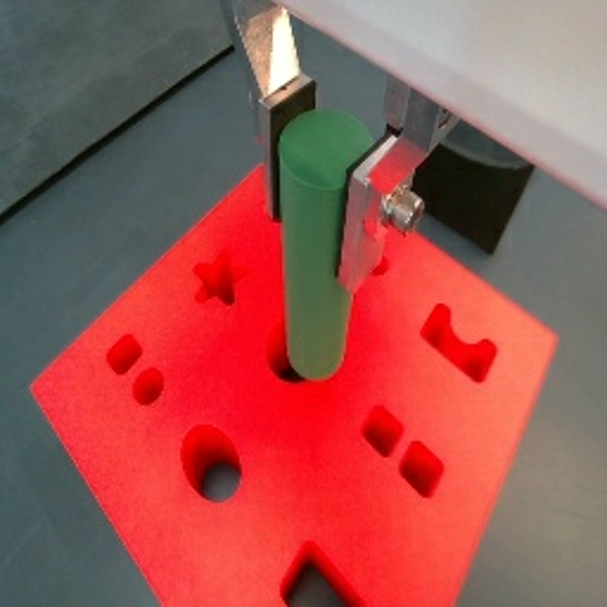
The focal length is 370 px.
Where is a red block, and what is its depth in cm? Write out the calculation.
Position in the image: (385, 475)
Endpoints: (86, 334), (491, 503)
Apparent span = sqrt((491 - 86)^2 + (503 - 334)^2) = 439 px
Actual span: about 24.2 cm
Depth = focal length * actual span / apparent span = 370 * 24.2 / 439 = 20.4 cm
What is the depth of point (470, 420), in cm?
20.5
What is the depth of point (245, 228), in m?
0.270
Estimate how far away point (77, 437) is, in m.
0.202
